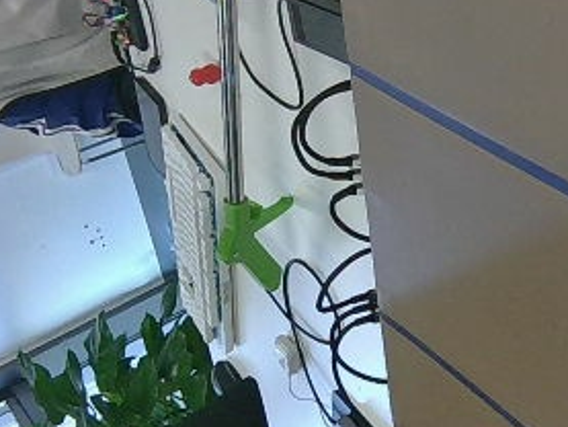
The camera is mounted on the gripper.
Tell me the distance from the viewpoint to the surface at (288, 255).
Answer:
45.3in
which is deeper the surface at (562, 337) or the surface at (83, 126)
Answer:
The surface at (83, 126)
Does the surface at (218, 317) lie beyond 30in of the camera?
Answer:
Yes
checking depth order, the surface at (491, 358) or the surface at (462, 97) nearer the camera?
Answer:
The surface at (462, 97)
